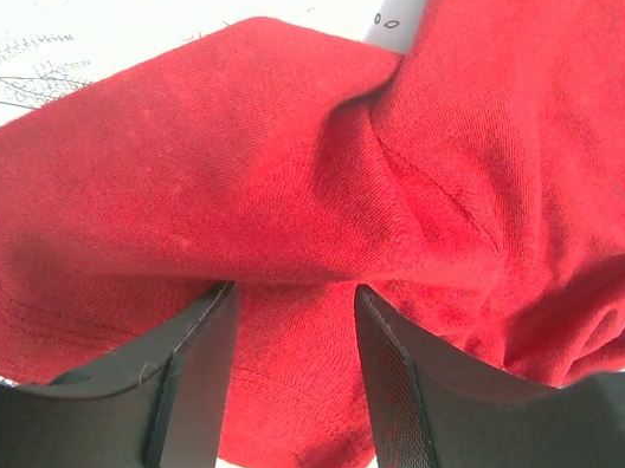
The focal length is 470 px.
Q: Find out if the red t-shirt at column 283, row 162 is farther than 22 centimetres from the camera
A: nope
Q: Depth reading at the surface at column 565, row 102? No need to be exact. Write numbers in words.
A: sixteen centimetres
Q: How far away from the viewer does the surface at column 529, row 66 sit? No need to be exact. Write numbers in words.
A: fourteen centimetres
